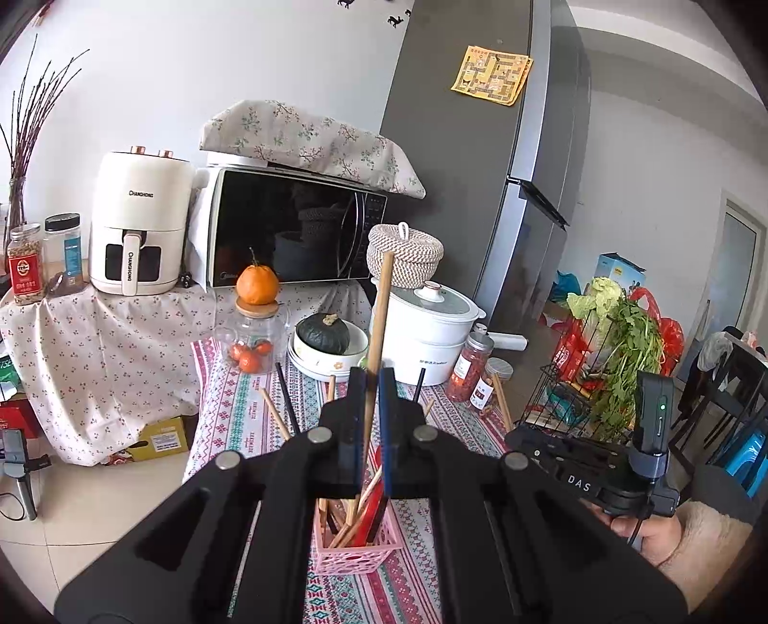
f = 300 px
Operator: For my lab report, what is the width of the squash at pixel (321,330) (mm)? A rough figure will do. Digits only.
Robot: 73
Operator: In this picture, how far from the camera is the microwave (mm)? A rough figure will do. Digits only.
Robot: 641
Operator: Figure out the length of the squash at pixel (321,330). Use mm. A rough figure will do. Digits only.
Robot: 104
